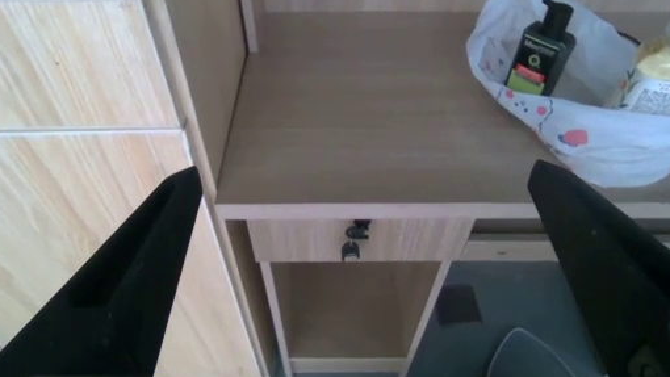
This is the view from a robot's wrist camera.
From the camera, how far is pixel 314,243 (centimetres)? about 57.5 cm
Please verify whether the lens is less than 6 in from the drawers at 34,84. no
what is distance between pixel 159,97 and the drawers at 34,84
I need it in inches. about 4.2 in
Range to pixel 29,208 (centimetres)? about 48.7 cm
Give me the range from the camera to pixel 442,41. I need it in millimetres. about 746 mm
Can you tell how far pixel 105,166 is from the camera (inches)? about 17.6 in
